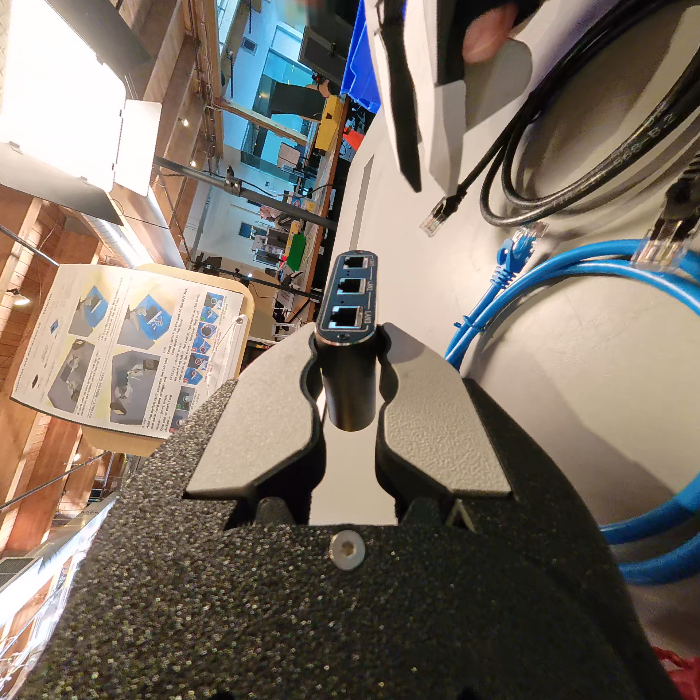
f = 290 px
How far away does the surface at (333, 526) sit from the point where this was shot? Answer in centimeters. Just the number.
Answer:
5.3
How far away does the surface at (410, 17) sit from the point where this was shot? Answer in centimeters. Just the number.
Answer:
14.2
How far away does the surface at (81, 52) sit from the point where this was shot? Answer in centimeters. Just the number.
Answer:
47.4
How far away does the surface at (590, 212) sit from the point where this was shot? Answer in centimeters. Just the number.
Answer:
14.4
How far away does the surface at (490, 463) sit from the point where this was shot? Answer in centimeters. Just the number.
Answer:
6.8
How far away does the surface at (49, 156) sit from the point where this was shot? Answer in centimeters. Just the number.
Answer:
46.8
